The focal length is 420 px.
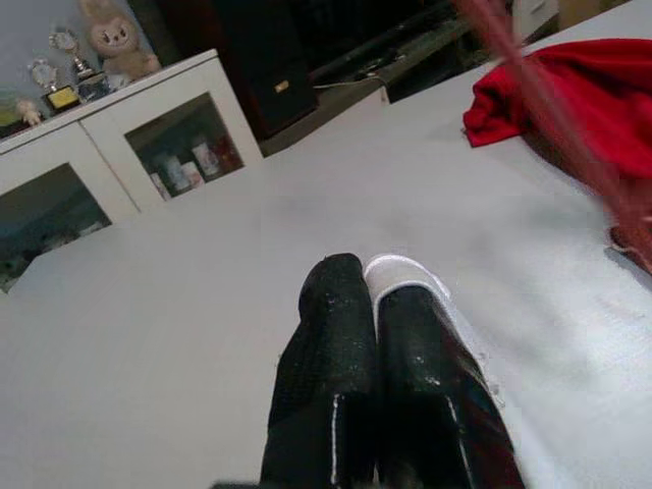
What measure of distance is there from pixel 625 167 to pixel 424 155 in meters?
0.244

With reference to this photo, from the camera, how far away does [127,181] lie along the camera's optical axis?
1011 mm

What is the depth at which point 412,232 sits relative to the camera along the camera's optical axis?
0.405m

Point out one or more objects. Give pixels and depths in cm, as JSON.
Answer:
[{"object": "white hem", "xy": [399, 271], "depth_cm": 8.7}]

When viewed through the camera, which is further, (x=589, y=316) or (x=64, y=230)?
(x=64, y=230)

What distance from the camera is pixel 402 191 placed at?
0.483 m

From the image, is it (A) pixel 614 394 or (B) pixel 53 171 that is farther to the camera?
(B) pixel 53 171

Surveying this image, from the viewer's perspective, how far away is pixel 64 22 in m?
1.183

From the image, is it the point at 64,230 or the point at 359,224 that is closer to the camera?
the point at 359,224

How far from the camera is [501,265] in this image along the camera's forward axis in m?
0.320

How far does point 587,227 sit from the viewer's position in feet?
1.055

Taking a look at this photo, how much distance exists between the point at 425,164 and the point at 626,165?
222 millimetres

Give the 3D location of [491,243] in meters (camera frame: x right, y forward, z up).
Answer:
(0.132, 0.347, -0.001)

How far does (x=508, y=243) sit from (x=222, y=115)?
0.992 metres

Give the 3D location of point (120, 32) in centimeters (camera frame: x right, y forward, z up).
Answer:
(-63.0, 122.3, 62.4)

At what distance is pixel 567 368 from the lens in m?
0.231

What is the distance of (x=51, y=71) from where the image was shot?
1.143 m

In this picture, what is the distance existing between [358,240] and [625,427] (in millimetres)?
271
